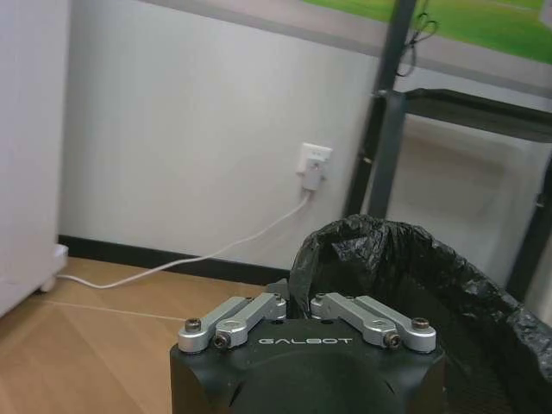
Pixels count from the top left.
Operator: I want to know how far the point at 422,220 is from the camera. Roughly is fine. Tell me briefly.
Robot: Maybe 40 in.
Operator: how far away is the point at 525,220 from the camera in this shot
Roughly is fine. Tell me briefly.
Robot: The camera is 41 in from the point at 525,220.
Operator: Let me check the distance from the point at 507,217 to the point at 36,253. Roughly is fine. Tell me briefly.
Robot: Approximately 49 in.
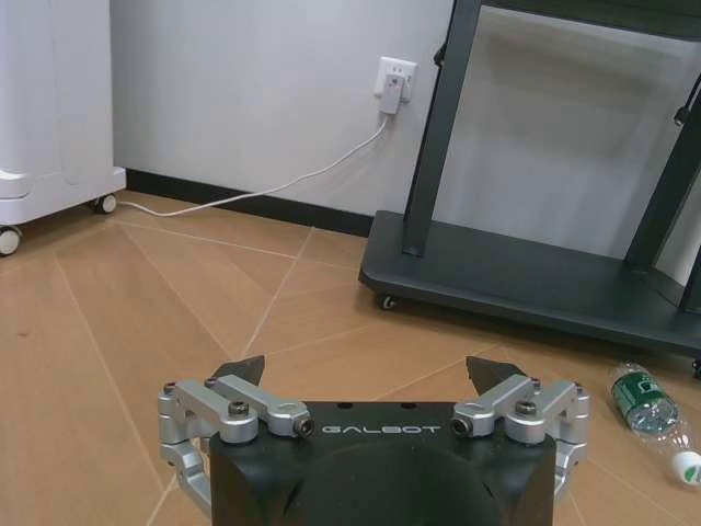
Operator: I want to know how far the point at 547,242 is from the camera. Roughly is fine. Tell me briefly.
Robot: Maybe 43 in.
Operator: how far away is the point at 561,192 from the camera in this shot
Roughly is fine. Tell me briefly.
Robot: The camera is 41 in from the point at 561,192.
Operator: Let me check the distance from the point at 566,321 to the point at 312,205. Roughly is fine. Tell me briefly.
Robot: Approximately 26 in.
